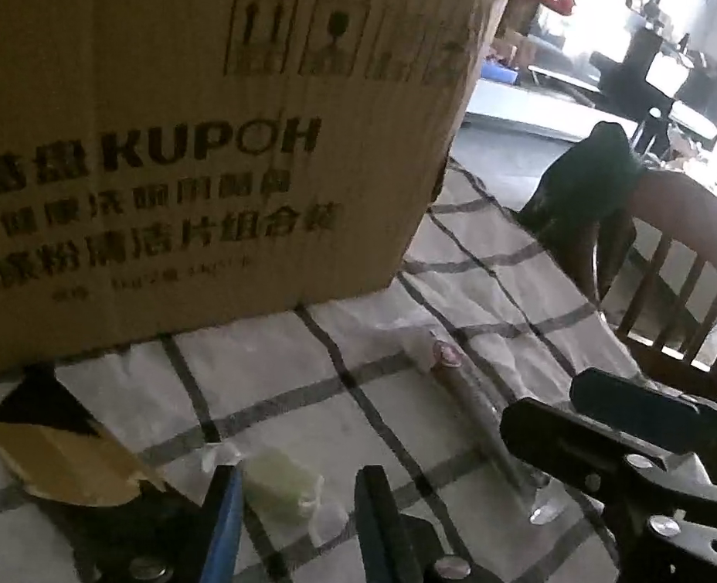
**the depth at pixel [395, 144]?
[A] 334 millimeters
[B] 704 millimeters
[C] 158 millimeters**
C

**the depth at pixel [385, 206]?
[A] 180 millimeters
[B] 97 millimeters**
A

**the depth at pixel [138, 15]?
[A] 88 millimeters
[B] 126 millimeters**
A

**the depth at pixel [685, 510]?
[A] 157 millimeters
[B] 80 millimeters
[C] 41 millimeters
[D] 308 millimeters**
B

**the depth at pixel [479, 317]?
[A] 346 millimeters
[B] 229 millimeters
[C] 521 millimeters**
B

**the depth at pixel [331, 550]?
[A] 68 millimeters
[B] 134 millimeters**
B

